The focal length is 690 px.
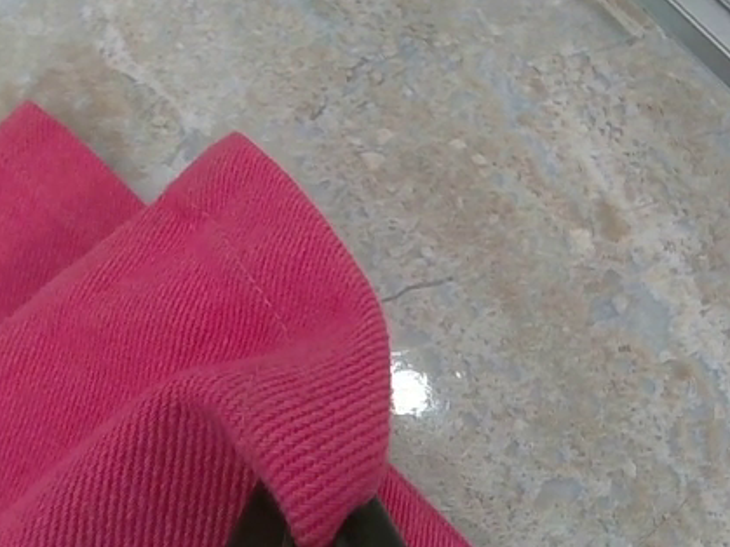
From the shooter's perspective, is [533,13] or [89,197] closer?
[89,197]

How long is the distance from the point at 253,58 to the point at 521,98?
2.92 inches

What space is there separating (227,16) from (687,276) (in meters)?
0.141

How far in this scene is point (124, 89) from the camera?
7.24 inches

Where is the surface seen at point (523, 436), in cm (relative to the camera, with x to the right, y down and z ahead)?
(3.8, 3.9, 17.0)

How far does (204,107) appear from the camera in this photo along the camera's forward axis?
184 mm

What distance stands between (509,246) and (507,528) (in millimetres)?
68

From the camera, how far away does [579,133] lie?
0.614ft

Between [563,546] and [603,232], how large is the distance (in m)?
0.077

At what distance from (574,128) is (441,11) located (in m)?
0.049

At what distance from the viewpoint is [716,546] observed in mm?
167

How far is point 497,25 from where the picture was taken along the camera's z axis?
19.3 cm

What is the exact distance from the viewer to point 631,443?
0.171 metres

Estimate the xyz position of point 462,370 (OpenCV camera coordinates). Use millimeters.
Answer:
(24, 24, 173)

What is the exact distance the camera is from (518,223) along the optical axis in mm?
181

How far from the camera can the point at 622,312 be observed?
0.582ft

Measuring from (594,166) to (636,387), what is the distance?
5.7 cm

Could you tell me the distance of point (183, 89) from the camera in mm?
185

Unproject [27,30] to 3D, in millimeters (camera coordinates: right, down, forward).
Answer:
(-97, -70, 187)
